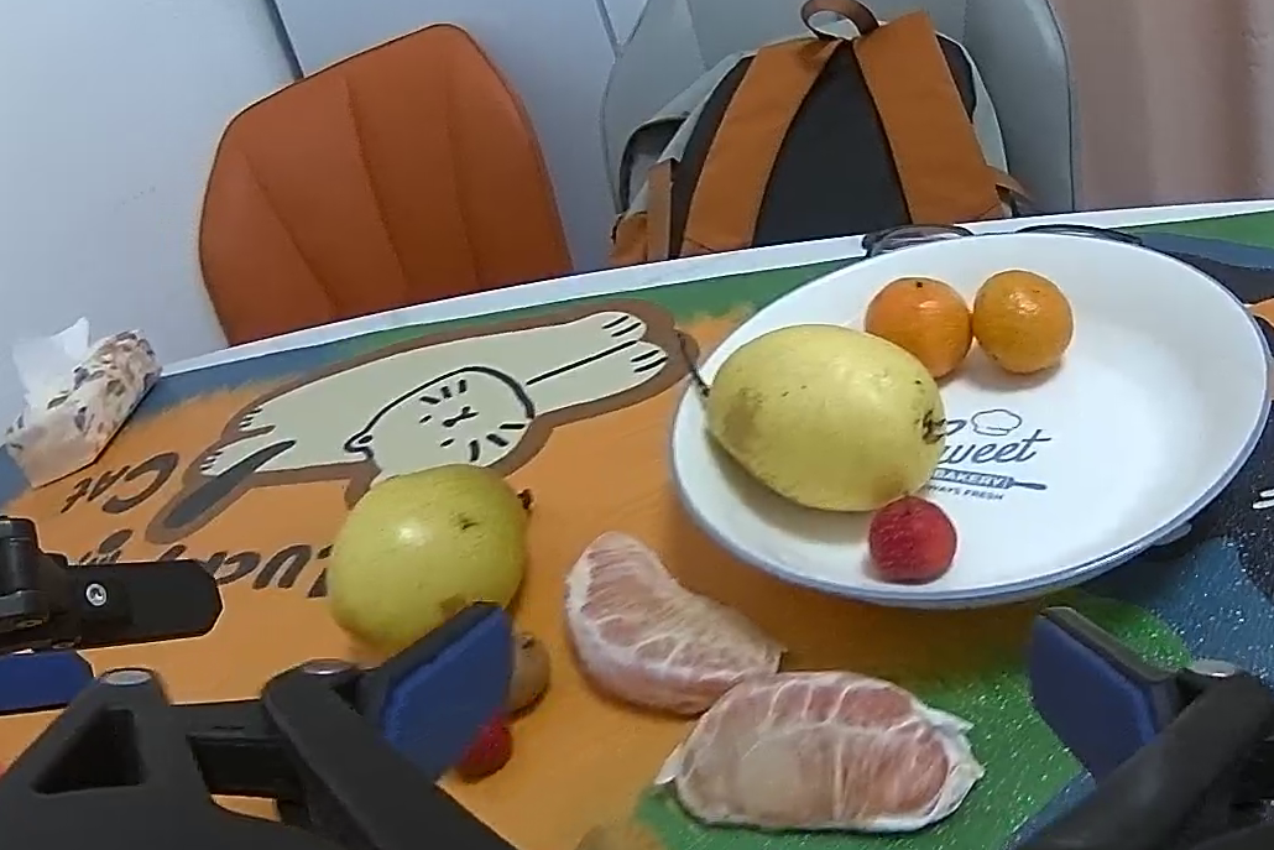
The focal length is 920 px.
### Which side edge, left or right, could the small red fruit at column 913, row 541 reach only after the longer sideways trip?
left

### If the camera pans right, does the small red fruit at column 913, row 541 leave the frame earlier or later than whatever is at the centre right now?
later

